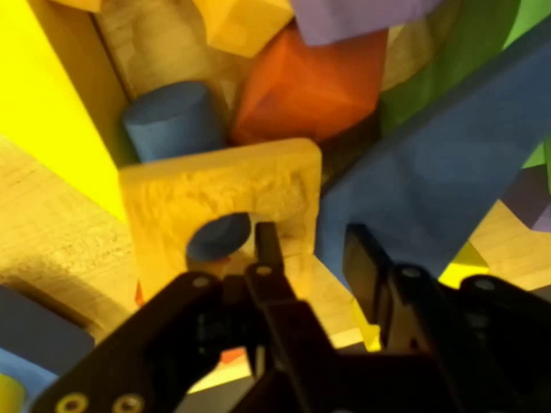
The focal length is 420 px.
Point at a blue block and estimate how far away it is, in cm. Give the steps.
Location: (425, 185)
Edge pixels: (434, 102), (512, 180)
Size in the image = √((512 − 434)² + (180 − 102)²) = 110 px
Actual size ≈ 3.4 cm
Distance = focal length × actual size / size in the image = 420 × 3.4 / 110 = 13.0 cm
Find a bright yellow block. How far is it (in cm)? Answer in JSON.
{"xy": [11, 53], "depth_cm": 13.9}
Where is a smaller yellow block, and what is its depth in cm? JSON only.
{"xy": [468, 265], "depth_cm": 20.5}
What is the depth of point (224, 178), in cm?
14.3
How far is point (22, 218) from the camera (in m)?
0.239
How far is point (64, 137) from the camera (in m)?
0.161
